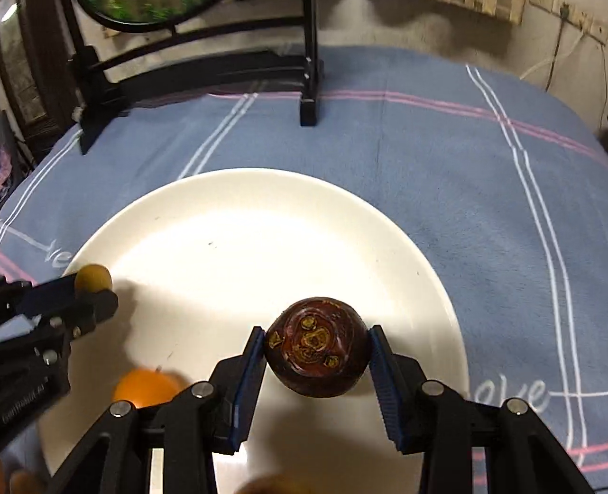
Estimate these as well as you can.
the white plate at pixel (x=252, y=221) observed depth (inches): 7.4
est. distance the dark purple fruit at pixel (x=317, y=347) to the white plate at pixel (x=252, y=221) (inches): 4.2
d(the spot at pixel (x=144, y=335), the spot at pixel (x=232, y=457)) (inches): 3.6
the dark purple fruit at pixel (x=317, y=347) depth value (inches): 4.0
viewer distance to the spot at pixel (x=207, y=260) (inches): 7.2
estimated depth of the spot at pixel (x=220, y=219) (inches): 7.6
